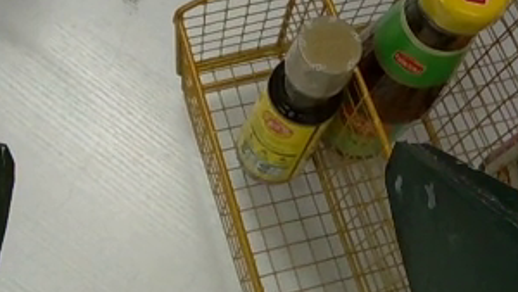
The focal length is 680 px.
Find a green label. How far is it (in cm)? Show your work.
Pixel: (415, 64)
Edges: (379, 25), (447, 80)
Span in pixels = sqrt((447 - 379)^2 + (80 - 25)^2) = 87 px
Physical span ≈ 3.9 cm
Distance = focal length * physical span / span in pixels = 680 * 3.9 / 87 = 30.5 cm
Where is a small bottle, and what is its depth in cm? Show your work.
Pixel: (299, 102)
Edges: (268, 82), (332, 117)
Span in pixels = sqrt((332 - 268)^2 + (117 - 82)^2) = 73 px
Physical span ≈ 3.4 cm
Distance = focal length * physical span / span in pixels = 680 * 3.4 / 73 = 31.7 cm
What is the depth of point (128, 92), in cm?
47.8
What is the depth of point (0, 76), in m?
0.483
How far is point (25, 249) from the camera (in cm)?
43.2
